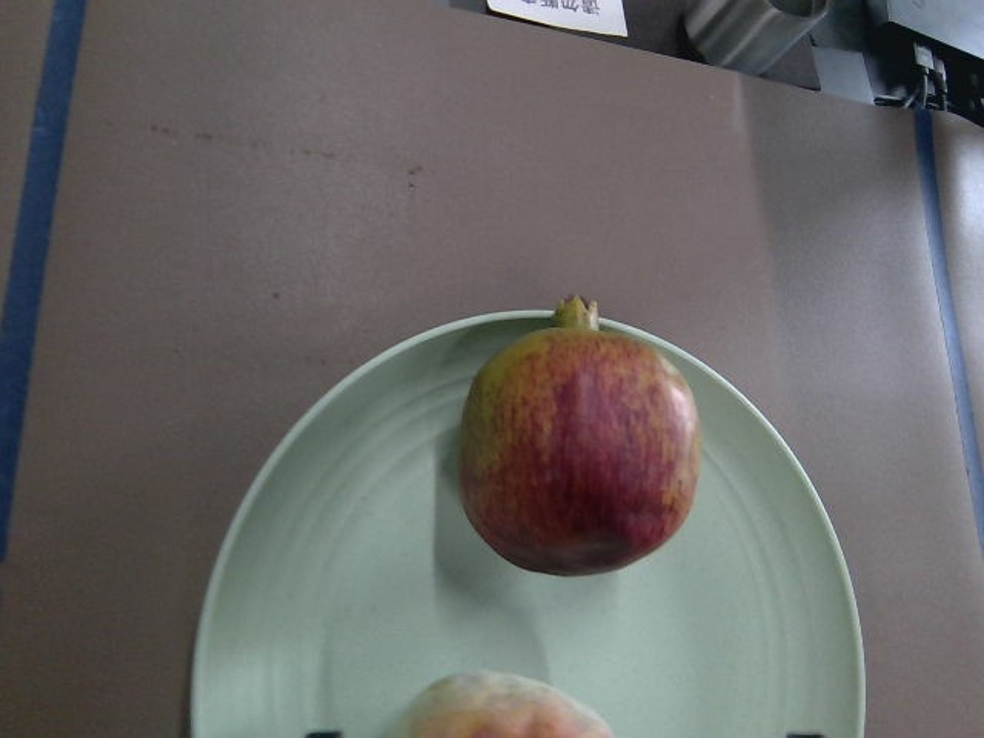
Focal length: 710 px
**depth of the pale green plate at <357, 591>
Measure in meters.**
~0.228 metres

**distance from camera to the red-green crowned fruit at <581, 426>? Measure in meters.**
~0.194 metres

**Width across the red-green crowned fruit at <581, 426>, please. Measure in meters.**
~0.077 metres

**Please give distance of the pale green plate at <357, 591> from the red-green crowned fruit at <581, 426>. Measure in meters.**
~0.094 metres

